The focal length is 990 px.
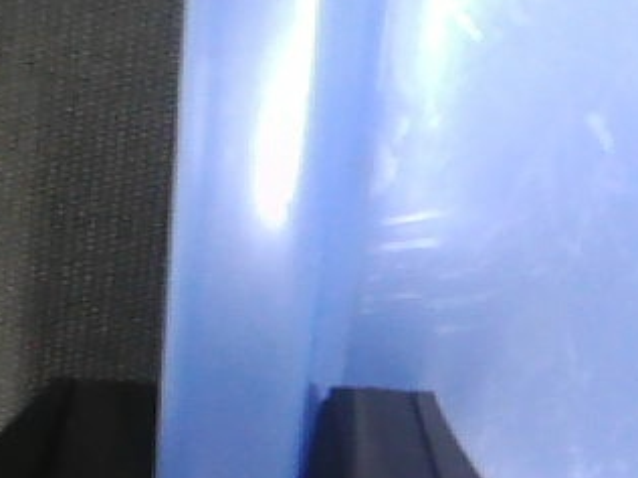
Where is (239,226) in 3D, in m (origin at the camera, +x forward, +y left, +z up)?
(0.087, 0.007, 0.001)

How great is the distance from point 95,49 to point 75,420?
0.410ft

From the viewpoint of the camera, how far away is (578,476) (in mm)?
138

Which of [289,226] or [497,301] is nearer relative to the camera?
[289,226]

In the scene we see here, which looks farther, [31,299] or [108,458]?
[31,299]

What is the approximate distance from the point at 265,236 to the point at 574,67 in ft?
0.19

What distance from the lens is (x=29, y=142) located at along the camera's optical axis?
0.686ft

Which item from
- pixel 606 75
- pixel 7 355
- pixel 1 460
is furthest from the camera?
pixel 7 355

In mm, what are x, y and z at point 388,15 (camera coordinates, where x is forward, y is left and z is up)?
(133, -9, 30)

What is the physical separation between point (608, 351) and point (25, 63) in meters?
0.13

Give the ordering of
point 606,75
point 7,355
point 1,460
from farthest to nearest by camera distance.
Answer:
point 7,355
point 606,75
point 1,460

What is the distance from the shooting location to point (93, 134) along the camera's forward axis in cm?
20.7

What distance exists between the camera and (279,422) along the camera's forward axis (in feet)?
0.31

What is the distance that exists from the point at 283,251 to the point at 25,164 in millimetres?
136

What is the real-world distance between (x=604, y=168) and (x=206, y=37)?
0.07 meters

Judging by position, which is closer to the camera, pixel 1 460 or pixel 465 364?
pixel 1 460

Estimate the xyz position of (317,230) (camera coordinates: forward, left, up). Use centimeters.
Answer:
(9.2, 0.0, 0.1)

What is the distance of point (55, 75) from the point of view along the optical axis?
0.21 metres

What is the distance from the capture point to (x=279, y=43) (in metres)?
0.09

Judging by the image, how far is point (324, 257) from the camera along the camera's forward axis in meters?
0.13

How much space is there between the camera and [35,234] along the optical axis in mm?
212

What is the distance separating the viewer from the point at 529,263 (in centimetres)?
13.1
